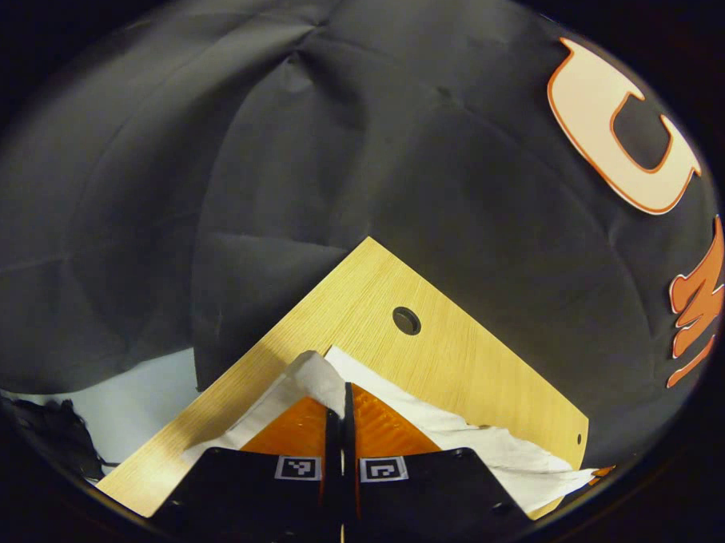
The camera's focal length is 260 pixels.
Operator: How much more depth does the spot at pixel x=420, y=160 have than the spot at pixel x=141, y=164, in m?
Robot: 0.148 m
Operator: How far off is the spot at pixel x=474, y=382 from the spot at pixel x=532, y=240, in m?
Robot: 0.292 m
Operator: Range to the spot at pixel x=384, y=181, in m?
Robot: 0.411 m
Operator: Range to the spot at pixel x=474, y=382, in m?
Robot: 0.385 m
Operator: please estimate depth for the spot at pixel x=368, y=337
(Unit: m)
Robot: 0.345 m
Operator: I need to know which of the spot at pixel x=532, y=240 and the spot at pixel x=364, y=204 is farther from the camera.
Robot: the spot at pixel x=364, y=204
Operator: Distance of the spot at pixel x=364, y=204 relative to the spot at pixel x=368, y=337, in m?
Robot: 0.269 m
